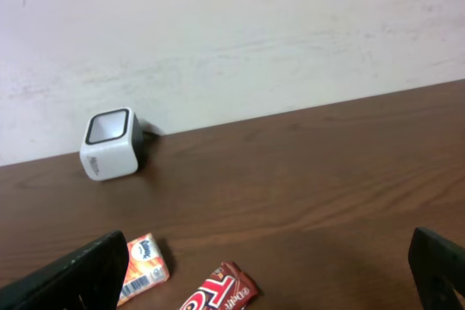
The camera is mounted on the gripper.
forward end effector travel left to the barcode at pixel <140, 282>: 12.0 cm
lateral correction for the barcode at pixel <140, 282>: Left
